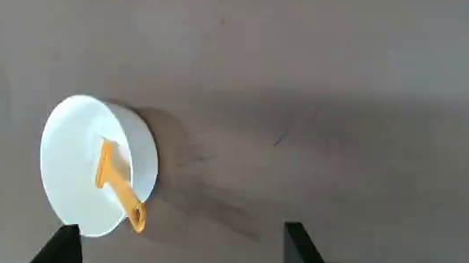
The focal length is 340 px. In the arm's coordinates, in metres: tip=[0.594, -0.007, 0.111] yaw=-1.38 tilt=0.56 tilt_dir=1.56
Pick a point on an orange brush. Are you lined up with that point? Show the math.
Orange brush: pixel (119, 187)
Spot straight below the gripper: (271, 179)
Error right in the image: about -0.113 m
Error up in the image: about -0.012 m
Image right, in the arm's axes = (cos(yaw), sin(yaw)) = (cos(-1.38), sin(-1.38)) = (0.190, -0.982)
Image up, in the arm's axes = (-sin(yaw), cos(yaw)) = (0.982, 0.190)
Move = error right * image right + error up * image up = -0.113 * (0.190, -0.982) + (-0.012) * (0.982, 0.190) = (-0.033, 0.109) m
Target = tip + move = (0.594, -0.007) + (-0.033, 0.109) = (0.561, 0.102) m
Length of the move = sqrt((-0.033)^2 + 0.109^2) = 0.114 m
Lined up (within 0.02 m)? 0.114 >= 0.02, so no
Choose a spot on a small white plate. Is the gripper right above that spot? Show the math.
Small white plate: pixel (93, 164)
Spot straight below the gripper: (271, 179)
Error right in the image: about -0.176 m
Error up in the image: about -0.004 m
Image right, in the arm's axes = (cos(yaw), sin(yaw)) = (cos(-1.38), sin(-1.38)) = (0.190, -0.982)
Image up, in the arm's axes = (-sin(yaw), cos(yaw)) = (0.982, 0.190)
Move = error right * image right + error up * image up = -0.176 * (0.190, -0.982) + (-0.004) * (0.982, 0.190) = (-0.037, 0.172) m
Target = tip + move = (0.594, -0.007) + (-0.037, 0.172) = (0.557, 0.165) m
Length of the move = sqrt((-0.037)^2 + 0.172^2) = 0.176 m
Lined up (within 0.02 m)? 0.176 >= 0.02, so no
